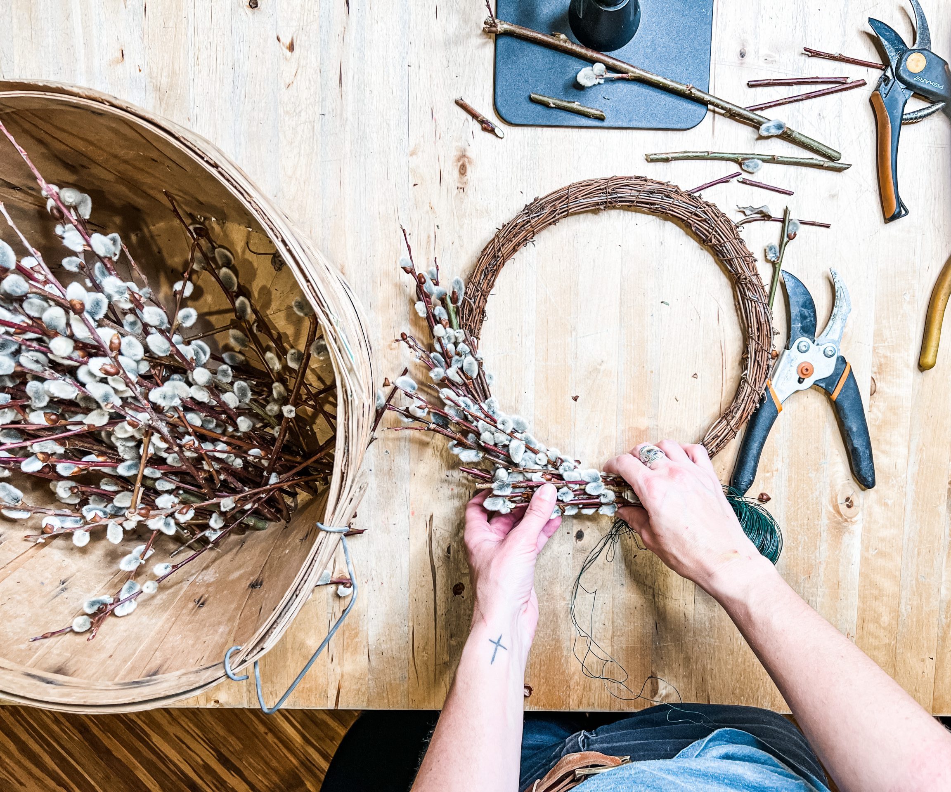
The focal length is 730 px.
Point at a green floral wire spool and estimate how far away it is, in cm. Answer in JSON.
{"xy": [756, 524], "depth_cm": 61.3}
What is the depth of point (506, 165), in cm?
60.9
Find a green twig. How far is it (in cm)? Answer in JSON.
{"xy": [746, 157], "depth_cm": 60.7}
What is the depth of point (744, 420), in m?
0.610
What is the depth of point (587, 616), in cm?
62.5
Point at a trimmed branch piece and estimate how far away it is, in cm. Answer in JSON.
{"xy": [653, 80], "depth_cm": 59.8}
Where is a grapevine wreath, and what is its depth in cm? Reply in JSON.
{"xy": [511, 435], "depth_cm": 58.7}
